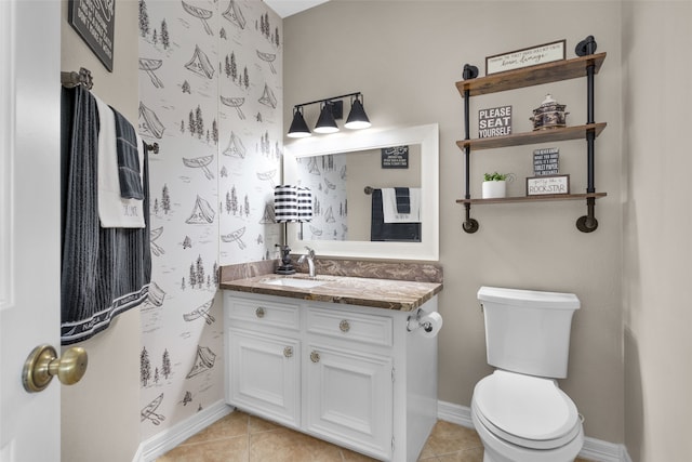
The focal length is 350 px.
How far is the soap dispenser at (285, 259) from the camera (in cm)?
256.8
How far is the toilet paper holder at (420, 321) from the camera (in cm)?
171.2
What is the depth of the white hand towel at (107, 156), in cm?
103.0
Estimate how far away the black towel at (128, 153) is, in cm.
110.9
